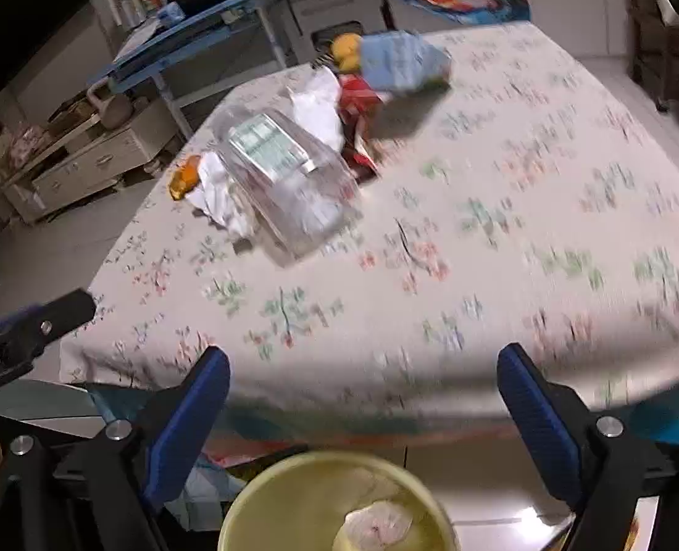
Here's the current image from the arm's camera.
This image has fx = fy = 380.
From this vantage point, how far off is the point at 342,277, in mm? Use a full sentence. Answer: The distance between the lens and the point at 342,277 is 212 mm.
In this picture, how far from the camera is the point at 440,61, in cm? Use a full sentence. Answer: The camera sees the point at 440,61 at a depth of 28.8 cm.
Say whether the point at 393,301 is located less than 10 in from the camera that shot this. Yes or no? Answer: Yes
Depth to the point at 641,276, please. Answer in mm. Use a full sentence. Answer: The z-distance from the camera to the point at 641,276 is 138 mm.
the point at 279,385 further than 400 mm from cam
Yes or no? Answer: No
